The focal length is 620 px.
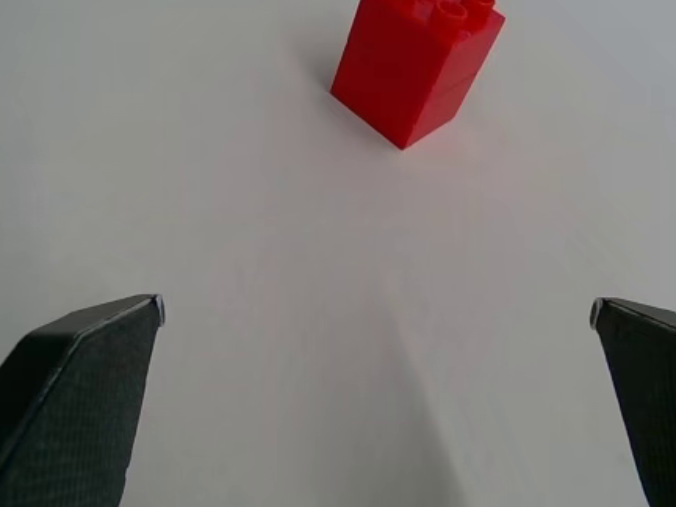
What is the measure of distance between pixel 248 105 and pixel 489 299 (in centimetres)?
9.3

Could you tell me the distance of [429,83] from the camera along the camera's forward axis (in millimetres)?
179

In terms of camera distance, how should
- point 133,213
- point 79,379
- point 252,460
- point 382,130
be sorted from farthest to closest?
point 382,130 > point 133,213 > point 252,460 > point 79,379

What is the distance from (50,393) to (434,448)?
9.1cm

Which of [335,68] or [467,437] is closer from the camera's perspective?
[467,437]

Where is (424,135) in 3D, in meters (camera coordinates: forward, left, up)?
(0.204, -0.029, 0.039)

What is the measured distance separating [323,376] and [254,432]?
0.02 meters

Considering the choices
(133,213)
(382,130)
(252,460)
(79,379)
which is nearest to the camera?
(79,379)

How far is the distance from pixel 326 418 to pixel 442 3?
0.385 ft

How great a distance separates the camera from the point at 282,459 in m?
0.12

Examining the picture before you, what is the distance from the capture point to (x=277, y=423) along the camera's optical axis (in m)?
0.13

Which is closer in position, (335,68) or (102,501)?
(102,501)

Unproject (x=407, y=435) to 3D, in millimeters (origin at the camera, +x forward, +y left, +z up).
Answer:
(134, -15, -40)

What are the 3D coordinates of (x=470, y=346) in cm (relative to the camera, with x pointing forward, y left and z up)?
(15.4, -3.3, -2.3)

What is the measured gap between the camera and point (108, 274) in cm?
14.1

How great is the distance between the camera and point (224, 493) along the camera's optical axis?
11.6 centimetres

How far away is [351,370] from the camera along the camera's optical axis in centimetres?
14.1

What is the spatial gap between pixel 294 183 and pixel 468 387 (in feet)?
0.24

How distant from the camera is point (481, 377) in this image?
5.84 inches

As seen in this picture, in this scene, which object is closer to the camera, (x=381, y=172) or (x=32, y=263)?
(x=32, y=263)

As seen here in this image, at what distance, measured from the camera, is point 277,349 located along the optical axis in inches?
5.50

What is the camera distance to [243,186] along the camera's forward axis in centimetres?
16.9

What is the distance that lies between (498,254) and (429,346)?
43 millimetres
